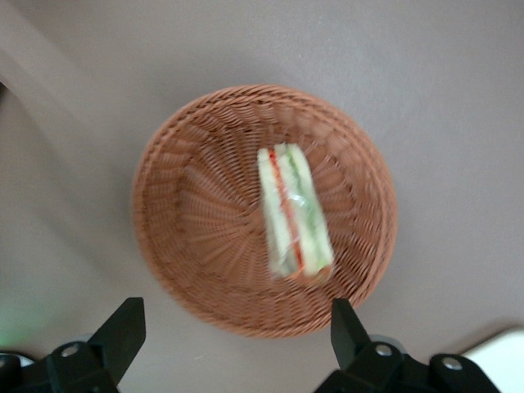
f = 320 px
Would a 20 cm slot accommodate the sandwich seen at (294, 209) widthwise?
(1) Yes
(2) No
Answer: 1
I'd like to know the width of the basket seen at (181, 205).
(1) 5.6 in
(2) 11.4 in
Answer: 2
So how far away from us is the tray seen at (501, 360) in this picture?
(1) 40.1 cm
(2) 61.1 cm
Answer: 1
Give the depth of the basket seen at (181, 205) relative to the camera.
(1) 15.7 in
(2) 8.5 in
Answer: 1
